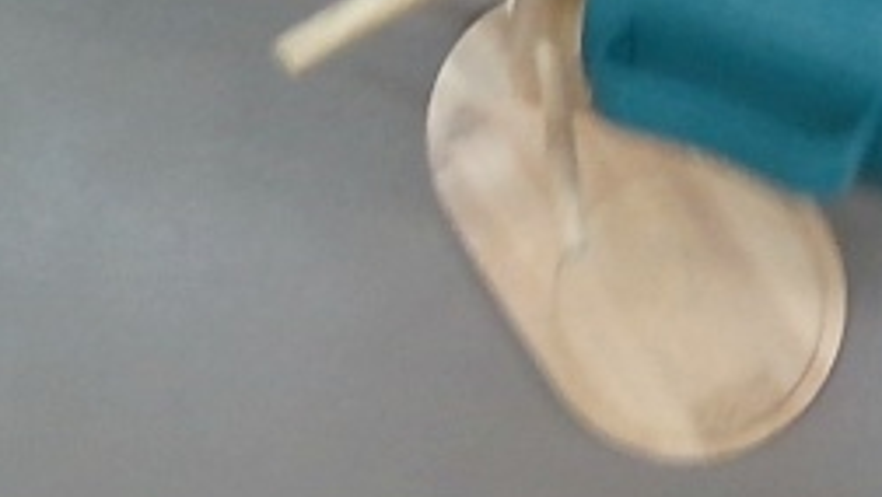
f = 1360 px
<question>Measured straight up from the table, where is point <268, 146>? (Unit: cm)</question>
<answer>0.0 centimeters</answer>
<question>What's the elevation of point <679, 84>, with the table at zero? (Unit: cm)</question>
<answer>24.1 centimeters</answer>
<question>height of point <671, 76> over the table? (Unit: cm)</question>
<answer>24.1 centimeters</answer>
